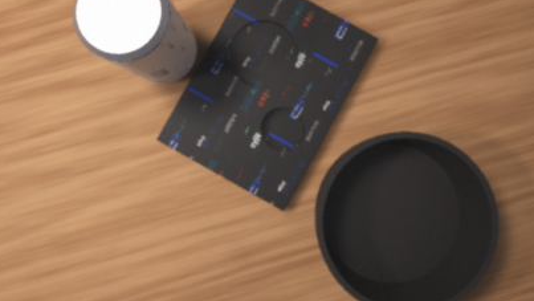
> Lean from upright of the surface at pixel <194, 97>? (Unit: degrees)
90 degrees
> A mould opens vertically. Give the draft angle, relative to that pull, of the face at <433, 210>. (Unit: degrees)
90 degrees
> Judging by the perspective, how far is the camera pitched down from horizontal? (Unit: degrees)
88 degrees
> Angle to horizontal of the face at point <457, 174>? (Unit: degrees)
83 degrees
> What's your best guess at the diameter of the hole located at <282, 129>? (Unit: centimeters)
3 centimetres
